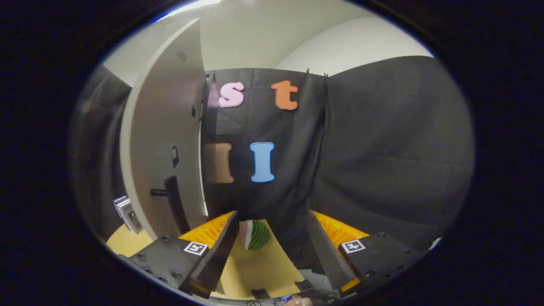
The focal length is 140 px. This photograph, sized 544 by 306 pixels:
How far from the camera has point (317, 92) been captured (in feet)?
2.53

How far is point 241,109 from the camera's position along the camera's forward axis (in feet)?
2.57

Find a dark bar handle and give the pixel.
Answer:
(175, 204)

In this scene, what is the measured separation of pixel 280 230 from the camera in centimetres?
100.3

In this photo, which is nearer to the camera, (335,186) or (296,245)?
(335,186)

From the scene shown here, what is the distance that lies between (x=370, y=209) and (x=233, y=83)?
1.12 metres

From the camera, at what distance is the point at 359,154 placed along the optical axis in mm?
589

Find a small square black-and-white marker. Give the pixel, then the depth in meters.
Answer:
(195,248), 0.058 meters

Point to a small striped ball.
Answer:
(255, 234)

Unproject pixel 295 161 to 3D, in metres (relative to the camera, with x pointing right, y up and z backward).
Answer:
(0.122, -0.020, -0.868)

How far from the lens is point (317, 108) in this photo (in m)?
0.79

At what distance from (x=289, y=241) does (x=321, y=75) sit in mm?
1623

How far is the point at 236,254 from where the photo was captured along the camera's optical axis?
0.52 meters

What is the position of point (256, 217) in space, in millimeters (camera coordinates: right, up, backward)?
(-143, -504, -942)

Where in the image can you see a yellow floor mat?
(255, 267)

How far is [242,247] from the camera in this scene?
0.58m

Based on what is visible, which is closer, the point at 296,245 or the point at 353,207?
the point at 353,207

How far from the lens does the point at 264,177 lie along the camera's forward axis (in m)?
0.89

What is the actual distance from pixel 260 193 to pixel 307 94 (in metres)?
0.80

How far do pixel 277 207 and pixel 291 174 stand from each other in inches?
12.04

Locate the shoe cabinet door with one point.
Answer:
(165, 140)

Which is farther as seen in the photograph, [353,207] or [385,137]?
[353,207]
